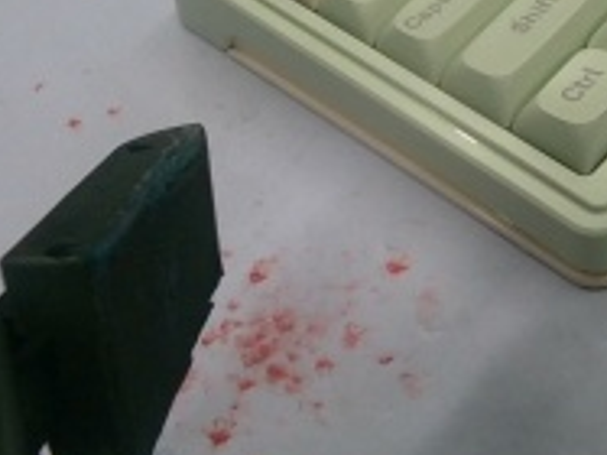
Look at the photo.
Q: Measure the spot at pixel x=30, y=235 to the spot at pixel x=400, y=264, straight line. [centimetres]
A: 8.8 cm.
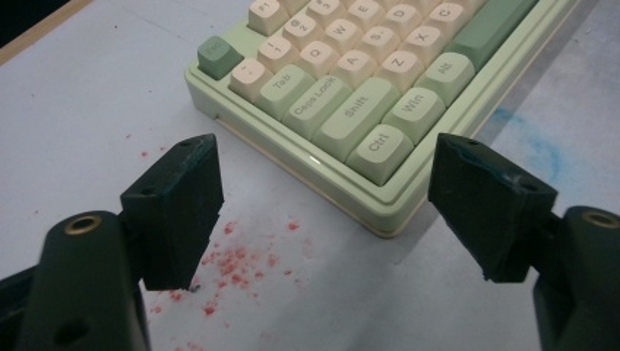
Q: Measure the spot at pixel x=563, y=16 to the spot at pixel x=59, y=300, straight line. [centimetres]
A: 22.4 cm.
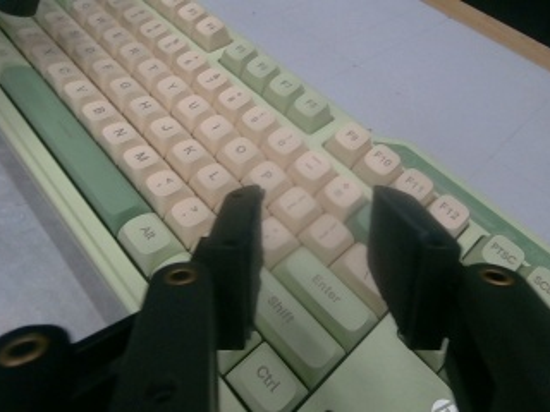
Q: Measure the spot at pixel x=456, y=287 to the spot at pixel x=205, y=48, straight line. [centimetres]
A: 20.2 cm.
